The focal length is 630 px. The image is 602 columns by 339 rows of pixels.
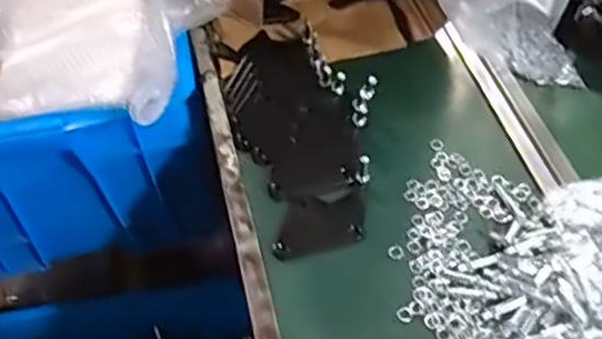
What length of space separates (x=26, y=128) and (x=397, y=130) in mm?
380

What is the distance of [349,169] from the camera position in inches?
24.12

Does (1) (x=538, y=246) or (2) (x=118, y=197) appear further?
(2) (x=118, y=197)

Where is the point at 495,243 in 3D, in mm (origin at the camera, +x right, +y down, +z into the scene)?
(169, 65, 566)

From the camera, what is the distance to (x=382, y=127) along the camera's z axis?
0.642m

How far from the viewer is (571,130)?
2.191ft

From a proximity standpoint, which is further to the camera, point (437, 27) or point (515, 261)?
point (437, 27)

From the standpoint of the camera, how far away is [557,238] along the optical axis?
0.556 meters

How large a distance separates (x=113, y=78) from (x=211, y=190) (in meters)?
0.196

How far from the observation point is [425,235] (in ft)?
1.883

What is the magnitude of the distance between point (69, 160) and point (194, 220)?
0.630 feet

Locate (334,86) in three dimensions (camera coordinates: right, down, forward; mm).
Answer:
(33, -87, 653)

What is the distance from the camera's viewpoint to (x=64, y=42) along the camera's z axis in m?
0.645

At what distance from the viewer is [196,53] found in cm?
70.3

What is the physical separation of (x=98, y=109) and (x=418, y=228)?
335 mm

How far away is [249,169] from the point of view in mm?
623

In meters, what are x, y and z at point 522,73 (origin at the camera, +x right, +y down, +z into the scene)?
(0.236, -0.103, 0.692)

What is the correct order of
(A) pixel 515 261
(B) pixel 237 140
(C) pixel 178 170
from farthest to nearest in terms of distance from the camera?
(C) pixel 178 170, (B) pixel 237 140, (A) pixel 515 261

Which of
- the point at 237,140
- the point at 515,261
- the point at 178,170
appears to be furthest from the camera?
the point at 178,170

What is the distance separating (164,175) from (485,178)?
35.6cm

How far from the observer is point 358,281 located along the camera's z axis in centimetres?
55.0

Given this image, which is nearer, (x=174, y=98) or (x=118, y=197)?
(x=174, y=98)

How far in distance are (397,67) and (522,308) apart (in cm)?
29.9
